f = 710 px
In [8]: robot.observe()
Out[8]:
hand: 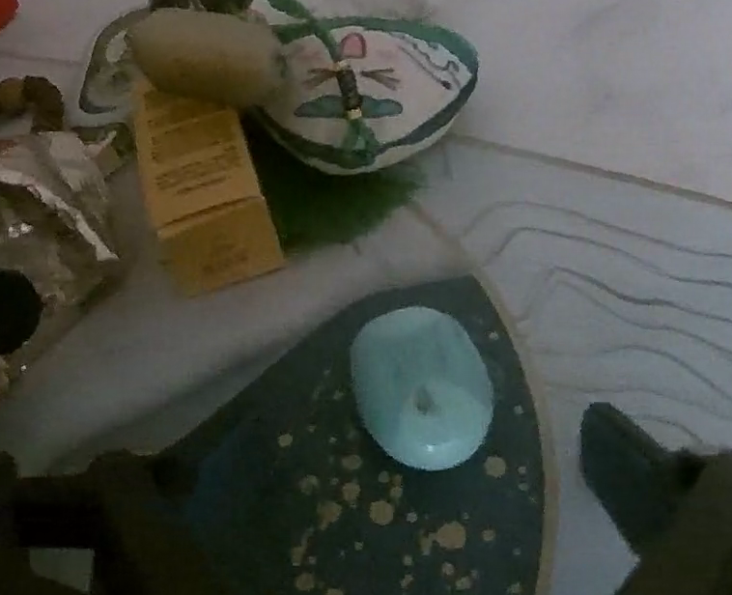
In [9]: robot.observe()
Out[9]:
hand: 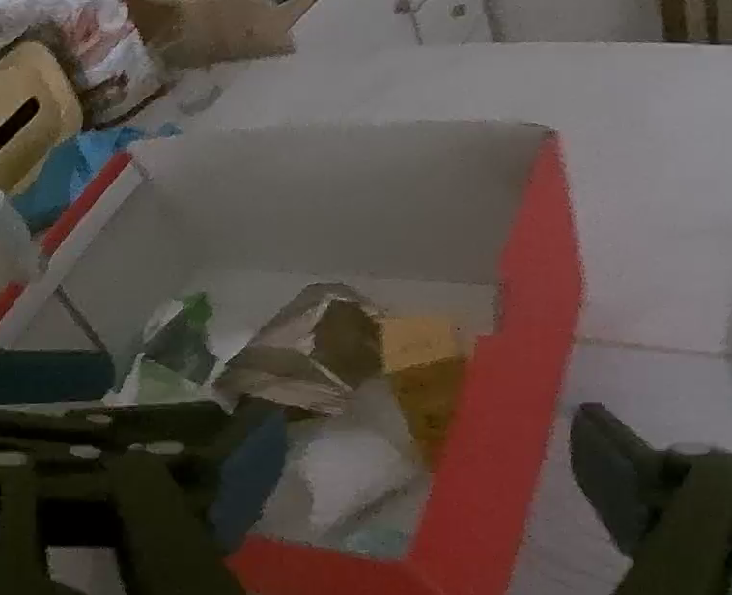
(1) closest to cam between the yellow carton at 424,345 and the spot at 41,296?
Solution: The yellow carton at 424,345
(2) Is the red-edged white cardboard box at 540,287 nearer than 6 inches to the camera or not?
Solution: No
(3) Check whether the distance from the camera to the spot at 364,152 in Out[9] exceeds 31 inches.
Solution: No
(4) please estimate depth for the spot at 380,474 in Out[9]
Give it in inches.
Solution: ~12.6 inches
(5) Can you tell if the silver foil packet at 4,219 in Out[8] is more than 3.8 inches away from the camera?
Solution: Yes
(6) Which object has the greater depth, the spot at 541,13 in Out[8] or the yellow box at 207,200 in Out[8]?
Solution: The spot at 541,13 in Out[8]
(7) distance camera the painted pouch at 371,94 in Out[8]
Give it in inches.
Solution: ~7.5 inches
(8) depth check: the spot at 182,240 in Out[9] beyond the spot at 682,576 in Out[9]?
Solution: Yes
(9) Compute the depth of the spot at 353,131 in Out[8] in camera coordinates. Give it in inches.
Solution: ~7.4 inches
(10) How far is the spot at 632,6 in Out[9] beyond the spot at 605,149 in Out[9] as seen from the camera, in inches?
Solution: ~26.1 inches
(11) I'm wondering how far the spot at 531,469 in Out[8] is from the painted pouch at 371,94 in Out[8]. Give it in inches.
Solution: ~4.2 inches
